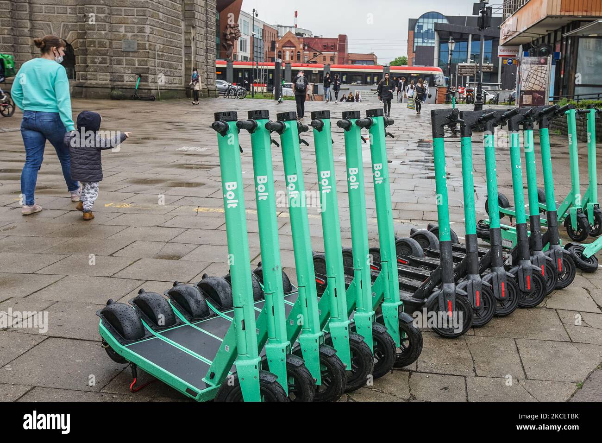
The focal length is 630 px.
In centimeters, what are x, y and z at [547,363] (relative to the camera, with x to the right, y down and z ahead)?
(144, 83, 366)

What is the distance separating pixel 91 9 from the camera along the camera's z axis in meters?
29.4

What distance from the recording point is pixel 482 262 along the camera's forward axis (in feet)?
14.5

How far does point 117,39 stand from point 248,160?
2143 cm

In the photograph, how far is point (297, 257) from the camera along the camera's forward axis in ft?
9.75

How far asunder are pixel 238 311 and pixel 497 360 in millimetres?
1769

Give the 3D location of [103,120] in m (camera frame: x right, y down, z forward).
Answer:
(-6.28, -3.20, 19.86)

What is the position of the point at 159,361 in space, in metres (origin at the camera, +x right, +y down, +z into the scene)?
(-0.73, 0.72, 3.20)

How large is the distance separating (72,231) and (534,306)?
4.54 meters

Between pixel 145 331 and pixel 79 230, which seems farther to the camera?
pixel 79 230

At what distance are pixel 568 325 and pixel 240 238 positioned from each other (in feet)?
8.81

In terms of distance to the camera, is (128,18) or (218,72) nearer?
(128,18)

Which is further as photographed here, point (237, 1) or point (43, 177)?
point (237, 1)

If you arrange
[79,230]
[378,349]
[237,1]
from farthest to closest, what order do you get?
[237,1]
[79,230]
[378,349]

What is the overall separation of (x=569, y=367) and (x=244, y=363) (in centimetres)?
200

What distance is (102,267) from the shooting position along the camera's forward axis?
5.29 meters

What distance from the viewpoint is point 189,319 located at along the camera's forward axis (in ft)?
12.4

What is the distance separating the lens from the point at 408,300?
4148mm

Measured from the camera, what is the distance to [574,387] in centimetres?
336

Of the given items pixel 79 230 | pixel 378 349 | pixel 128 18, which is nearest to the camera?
pixel 378 349

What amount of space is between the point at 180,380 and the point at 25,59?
30252mm

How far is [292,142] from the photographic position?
2.86 metres

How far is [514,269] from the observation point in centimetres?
451
